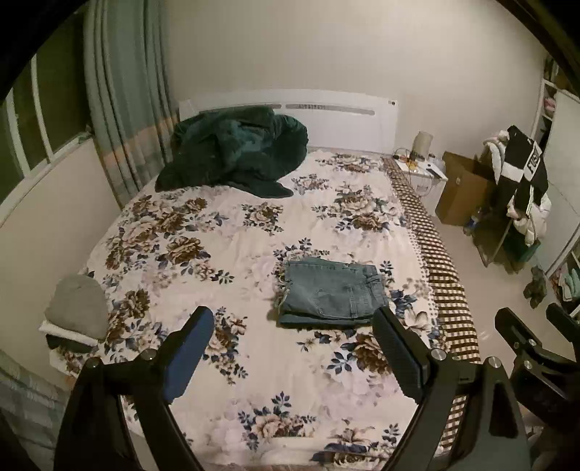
- Of point <203, 173> and point <184, 140>, which lies nearer to the camera?
- Point <203, 173>.
- Of point <223, 269> and point <424, 152>, which lies nearer to the camera?
- Point <223, 269>.
- Of point <125, 253> and point <122, 151>, which lies nearer to the camera?
- Point <125, 253>.
- Estimate the camera's range to point <226, 196>. Answer in cm.
- 116.0 cm.
- Estimate, in the real 3D scene, the distance from point <203, 173> to point <184, 140>. Answer in cm.
- 47.6 cm.
